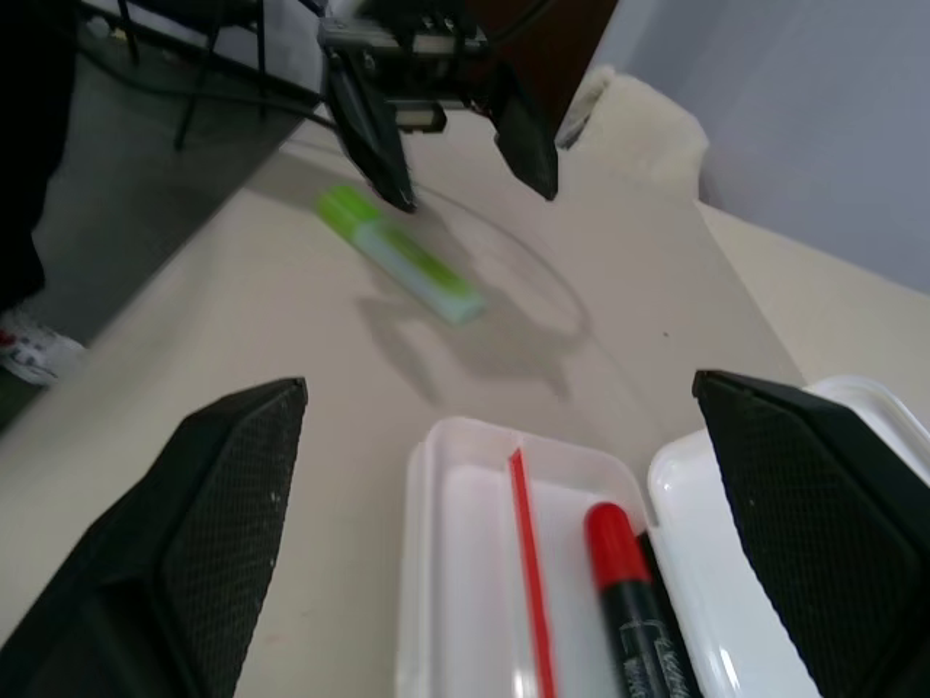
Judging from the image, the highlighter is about 4.3 inches long.
